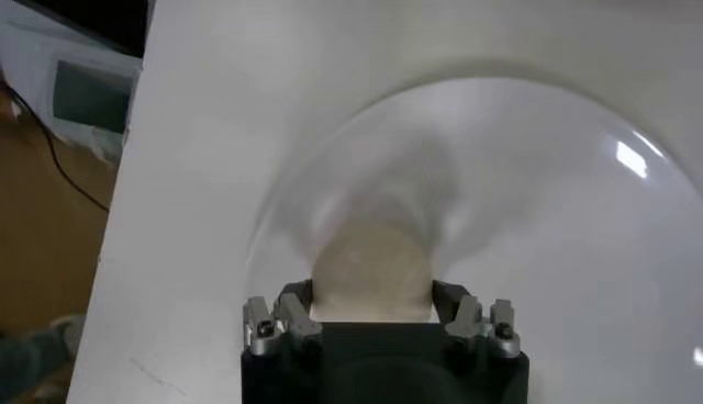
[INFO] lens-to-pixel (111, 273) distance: 25.4 cm
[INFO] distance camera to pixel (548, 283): 24.9 cm
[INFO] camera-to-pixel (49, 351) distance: 86.6 cm
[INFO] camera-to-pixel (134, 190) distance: 25.5 cm
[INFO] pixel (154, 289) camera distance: 25.4 cm
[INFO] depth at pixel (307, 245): 24.4 cm
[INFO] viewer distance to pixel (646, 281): 24.3 cm
